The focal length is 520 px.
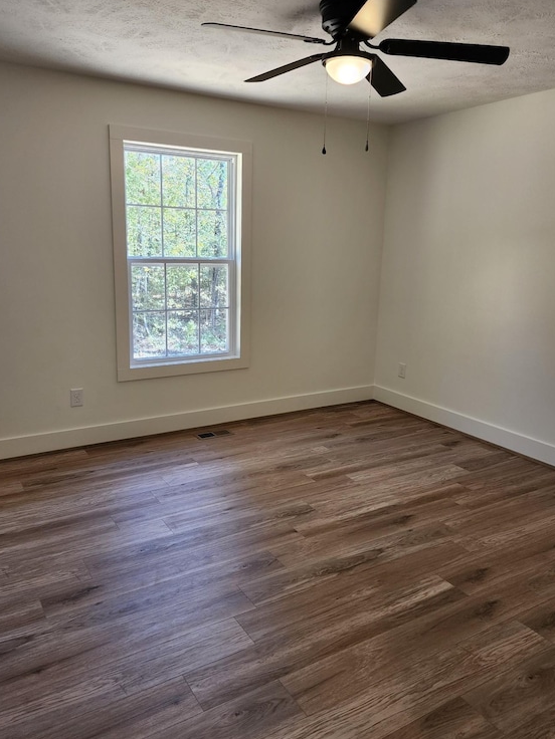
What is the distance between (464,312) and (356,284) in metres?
1.06

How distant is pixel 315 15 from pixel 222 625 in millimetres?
2664

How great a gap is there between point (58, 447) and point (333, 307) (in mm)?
2549

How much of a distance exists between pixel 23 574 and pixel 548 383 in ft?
10.9

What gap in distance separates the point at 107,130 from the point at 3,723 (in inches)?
128

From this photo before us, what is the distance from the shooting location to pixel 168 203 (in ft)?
12.6

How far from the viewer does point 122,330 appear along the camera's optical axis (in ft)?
12.3

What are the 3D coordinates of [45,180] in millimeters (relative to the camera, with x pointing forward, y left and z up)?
(3306, 1490, 1220)

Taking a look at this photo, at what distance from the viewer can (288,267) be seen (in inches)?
172

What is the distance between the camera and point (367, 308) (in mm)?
4925

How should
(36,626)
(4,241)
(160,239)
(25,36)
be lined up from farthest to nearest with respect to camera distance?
(160,239) > (4,241) > (25,36) > (36,626)

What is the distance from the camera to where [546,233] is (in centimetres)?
348

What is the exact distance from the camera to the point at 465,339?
4.15m

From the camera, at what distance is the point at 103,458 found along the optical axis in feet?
11.7

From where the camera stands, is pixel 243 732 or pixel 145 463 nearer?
pixel 243 732

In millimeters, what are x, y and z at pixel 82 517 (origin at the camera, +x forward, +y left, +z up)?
(2807, 1040, -791)

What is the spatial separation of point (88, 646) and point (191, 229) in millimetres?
2922

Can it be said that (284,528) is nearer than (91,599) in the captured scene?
No

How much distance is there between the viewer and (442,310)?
14.2 ft

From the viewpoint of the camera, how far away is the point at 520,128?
3549 millimetres

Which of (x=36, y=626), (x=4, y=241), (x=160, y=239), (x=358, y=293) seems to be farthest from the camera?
(x=358, y=293)

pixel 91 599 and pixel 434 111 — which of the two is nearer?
pixel 91 599

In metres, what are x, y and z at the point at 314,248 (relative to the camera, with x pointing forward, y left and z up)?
(4.48, -0.32, 1.05)
